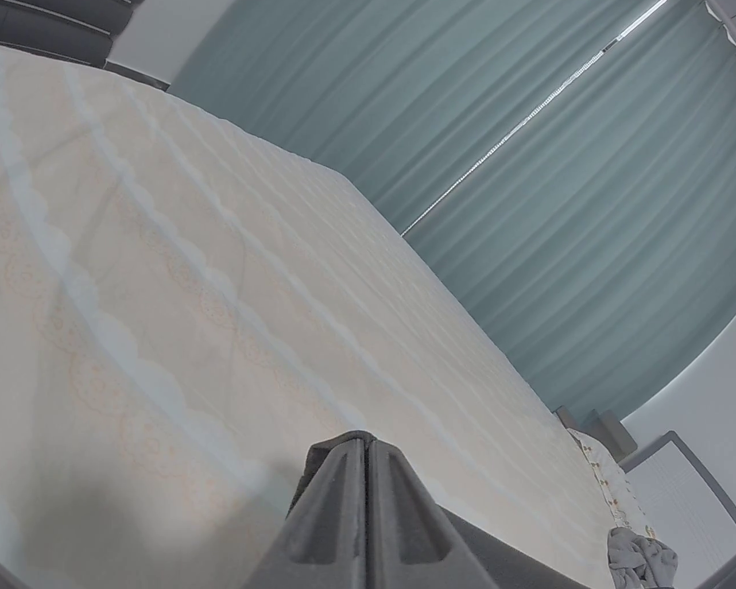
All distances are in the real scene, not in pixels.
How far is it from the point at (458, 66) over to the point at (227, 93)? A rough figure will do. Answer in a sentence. A straight line from the point at (458, 66) to the point at (227, 93) would be 120 cm long.
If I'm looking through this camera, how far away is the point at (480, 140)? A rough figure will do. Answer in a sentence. Along the camera's viewing axis, the point at (480, 140) is 118 cm out.
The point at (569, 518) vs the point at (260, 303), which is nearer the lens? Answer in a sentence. Comparing the point at (569, 518) and the point at (260, 303), the smaller distance from the camera belongs to the point at (260, 303).
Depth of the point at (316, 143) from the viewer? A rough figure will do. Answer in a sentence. The point at (316, 143) lies at roughly 131 cm from the camera.
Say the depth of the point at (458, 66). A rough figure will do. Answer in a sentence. Measured from the camera, the point at (458, 66) is 111 cm away.
